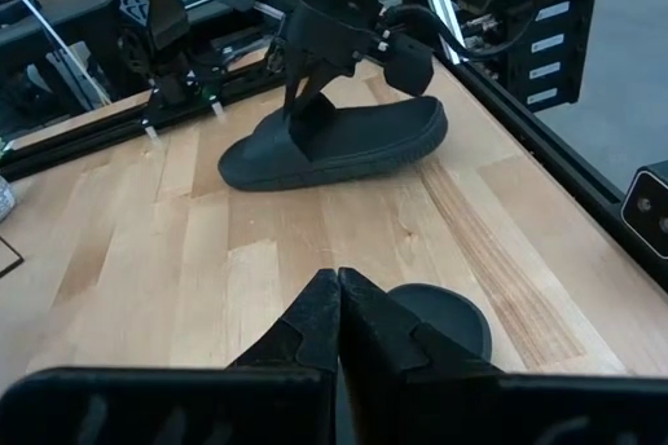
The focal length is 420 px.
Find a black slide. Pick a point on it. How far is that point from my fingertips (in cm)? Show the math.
Where the fingertips would meet: pixel (337, 290), depth ≈ 11.0 cm
Black slide: pixel (351, 142), depth ≈ 39.8 cm
Ahead = object depth - fingertip depth = 39.8 - 11.0 = 28.8 cm
Right of the fingertips ≈ 4.0 cm
Down from the fingertips ≈ -8.9 cm
Straight-line distance = sqrt(ahead^2 + right^2 + down^2) = sqrt(28.8^2 + 4.0^2 + (-8.9)^2) = 30.4 cm
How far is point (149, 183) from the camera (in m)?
0.53
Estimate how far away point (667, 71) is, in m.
1.74
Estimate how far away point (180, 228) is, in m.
0.44
